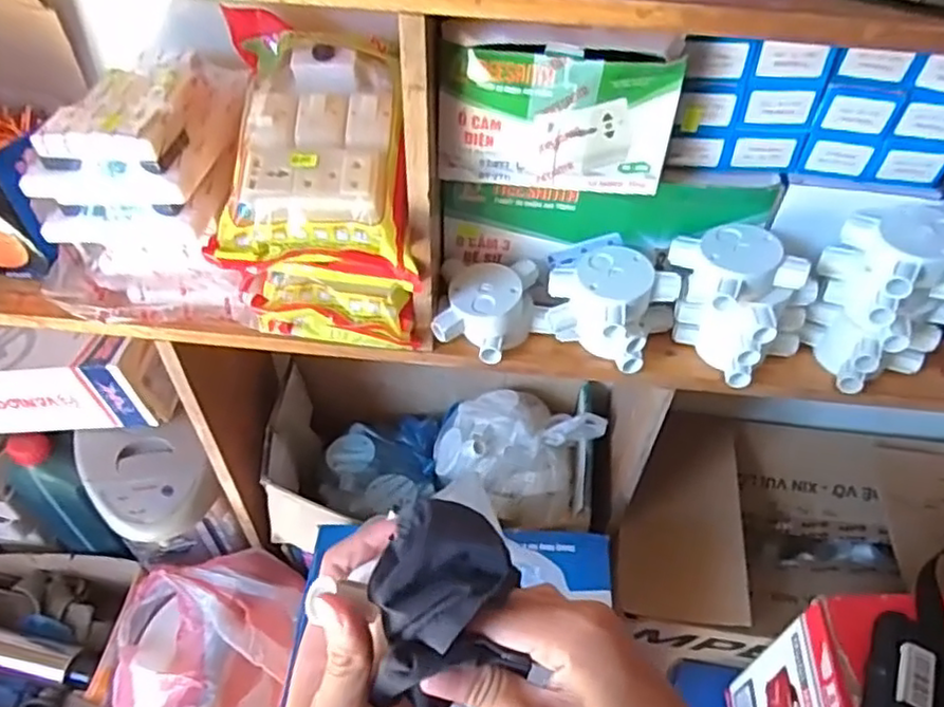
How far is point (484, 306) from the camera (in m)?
0.60
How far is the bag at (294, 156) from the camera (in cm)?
55.8
